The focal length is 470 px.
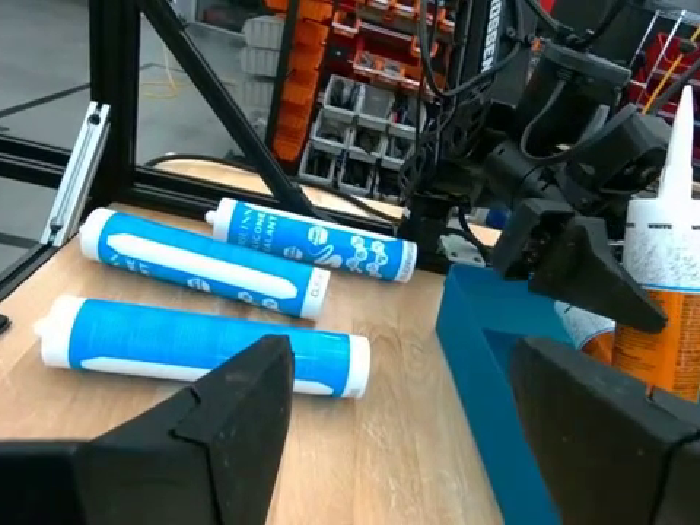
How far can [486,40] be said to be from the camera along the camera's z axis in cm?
43.8

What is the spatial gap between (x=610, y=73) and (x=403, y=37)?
73.72 inches

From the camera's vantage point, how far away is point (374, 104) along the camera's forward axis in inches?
77.15

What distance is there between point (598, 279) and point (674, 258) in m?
0.040

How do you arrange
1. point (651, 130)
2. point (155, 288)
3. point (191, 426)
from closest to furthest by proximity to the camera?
1. point (191, 426)
2. point (651, 130)
3. point (155, 288)

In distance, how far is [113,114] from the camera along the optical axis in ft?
1.559

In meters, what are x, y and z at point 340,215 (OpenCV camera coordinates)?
(-0.012, -0.060, 0.599)

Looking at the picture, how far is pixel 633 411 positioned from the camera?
0.214 feet

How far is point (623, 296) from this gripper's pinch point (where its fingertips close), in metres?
0.216

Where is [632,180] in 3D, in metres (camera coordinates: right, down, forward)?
(0.195, -0.057, 0.324)

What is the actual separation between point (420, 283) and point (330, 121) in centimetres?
163.1

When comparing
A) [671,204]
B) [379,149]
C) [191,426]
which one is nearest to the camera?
[191,426]

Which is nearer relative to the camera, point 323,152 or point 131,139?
point 131,139

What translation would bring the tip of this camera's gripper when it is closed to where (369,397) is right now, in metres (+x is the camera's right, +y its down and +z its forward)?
(0.004, 0.087, 0.260)

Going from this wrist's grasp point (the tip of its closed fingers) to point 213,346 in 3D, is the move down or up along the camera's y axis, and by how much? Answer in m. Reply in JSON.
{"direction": "down", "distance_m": 0.037}

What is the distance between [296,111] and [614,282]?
2.152 m

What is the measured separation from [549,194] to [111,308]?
12.44 inches

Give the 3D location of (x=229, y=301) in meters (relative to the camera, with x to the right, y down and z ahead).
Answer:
(-0.108, 0.035, 0.426)

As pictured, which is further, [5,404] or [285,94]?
[285,94]

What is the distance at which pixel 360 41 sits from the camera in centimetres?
200.2

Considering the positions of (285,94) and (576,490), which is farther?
(285,94)

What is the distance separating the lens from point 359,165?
6.922 feet

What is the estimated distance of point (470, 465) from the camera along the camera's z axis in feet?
1.102

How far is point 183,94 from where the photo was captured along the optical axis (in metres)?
3.474

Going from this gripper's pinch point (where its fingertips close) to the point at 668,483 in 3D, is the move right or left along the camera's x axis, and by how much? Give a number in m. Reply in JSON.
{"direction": "right", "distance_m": 0.028}

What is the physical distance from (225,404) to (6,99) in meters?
3.249

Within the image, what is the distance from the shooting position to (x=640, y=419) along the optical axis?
0.207ft
